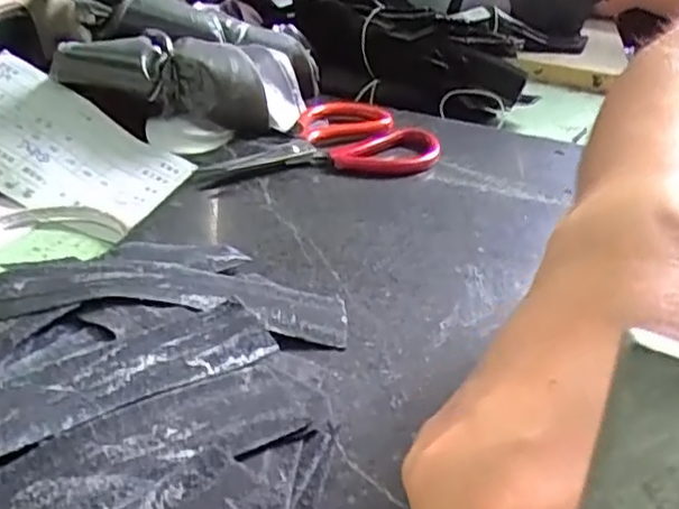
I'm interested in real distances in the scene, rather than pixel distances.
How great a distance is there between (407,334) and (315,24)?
1.307ft

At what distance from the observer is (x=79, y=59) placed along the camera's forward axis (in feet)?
1.561

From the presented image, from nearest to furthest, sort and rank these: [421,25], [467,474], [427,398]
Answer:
[467,474], [427,398], [421,25]

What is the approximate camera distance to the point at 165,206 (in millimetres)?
415

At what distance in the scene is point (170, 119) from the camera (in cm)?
49.7

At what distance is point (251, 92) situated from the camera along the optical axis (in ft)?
1.668

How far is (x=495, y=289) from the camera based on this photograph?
38.0 cm

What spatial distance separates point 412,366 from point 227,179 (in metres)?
0.197

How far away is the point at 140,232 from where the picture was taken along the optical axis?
0.390 meters

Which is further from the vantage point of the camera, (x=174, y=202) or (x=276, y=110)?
(x=276, y=110)

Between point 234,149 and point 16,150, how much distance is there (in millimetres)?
140

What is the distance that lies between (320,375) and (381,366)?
0.030 meters

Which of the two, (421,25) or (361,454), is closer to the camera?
(361,454)

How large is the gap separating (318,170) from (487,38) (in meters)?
0.272

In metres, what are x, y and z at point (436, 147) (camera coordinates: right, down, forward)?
(0.070, -0.078, 0.510)

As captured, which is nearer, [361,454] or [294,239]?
[361,454]

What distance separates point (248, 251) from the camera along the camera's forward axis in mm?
380

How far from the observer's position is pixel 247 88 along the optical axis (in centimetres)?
50.7

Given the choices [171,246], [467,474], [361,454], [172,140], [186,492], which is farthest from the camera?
[172,140]

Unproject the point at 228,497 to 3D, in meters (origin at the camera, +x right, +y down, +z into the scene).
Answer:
(-0.036, 0.079, 0.228)

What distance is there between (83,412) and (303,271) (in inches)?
6.05

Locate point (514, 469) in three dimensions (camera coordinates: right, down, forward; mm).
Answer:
(35, 43, 141)

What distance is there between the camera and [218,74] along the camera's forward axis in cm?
49.9
